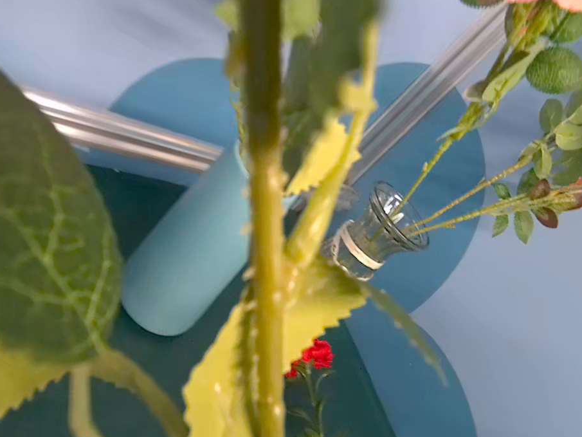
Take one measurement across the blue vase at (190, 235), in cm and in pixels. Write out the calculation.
Real size ≈ 8.5 cm
Endpoints: (165, 214), (236, 275)
Size in the image = √((236 − 165)² + (275 − 214)²) = 94 px
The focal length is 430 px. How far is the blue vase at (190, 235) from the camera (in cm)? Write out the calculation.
Distance = focal length × real size / size in the image = 430 × 8.5 / 94 = 38.9 cm
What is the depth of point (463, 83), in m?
0.636
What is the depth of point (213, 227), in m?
0.368
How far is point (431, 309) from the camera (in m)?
0.654
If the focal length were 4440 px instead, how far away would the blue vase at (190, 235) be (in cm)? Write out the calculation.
Distance = focal length × real size / size in the image = 4440 × 8.5 / 94 = 401.5 cm
